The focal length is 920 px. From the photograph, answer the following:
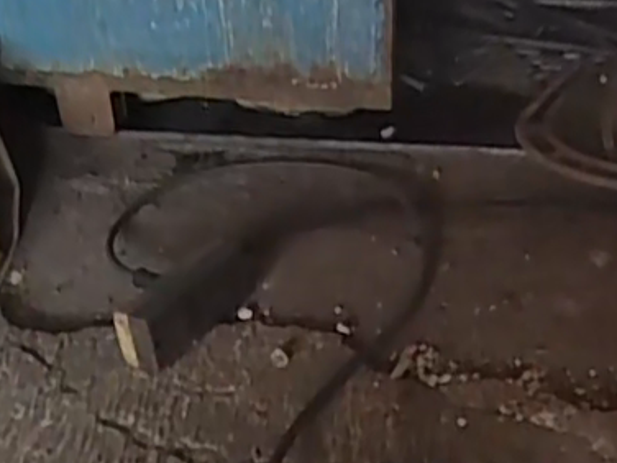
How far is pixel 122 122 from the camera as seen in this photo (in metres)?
1.176

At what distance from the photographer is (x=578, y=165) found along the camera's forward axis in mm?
998

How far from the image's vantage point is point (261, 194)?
103.3cm

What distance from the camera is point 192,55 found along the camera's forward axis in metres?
1.079

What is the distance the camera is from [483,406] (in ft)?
2.482

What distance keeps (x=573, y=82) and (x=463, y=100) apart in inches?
5.27

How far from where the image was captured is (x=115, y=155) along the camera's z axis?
115.9cm

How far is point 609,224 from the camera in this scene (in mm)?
930

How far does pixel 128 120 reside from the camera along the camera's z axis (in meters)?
1.183

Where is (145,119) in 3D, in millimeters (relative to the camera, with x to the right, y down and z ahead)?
(-209, -144, 1174)

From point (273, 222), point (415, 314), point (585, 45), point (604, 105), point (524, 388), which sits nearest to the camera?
point (524, 388)

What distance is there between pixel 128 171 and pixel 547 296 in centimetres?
52.6

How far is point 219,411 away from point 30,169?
1.559 feet

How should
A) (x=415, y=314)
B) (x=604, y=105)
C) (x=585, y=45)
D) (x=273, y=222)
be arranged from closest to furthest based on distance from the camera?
(x=415, y=314) < (x=273, y=222) < (x=604, y=105) < (x=585, y=45)

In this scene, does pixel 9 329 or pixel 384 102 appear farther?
pixel 384 102

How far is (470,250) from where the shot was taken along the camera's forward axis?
3.037 ft

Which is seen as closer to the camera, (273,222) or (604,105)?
(273,222)

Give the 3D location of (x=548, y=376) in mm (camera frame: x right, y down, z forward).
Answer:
(201, 122, 781)

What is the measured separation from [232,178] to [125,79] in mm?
189

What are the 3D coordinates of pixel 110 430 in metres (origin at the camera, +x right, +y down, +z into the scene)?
(-0.165, 0.166, 0.758)

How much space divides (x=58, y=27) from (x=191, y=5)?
0.182 meters

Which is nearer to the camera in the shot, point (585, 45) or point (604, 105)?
point (604, 105)

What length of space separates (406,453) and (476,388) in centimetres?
9.2
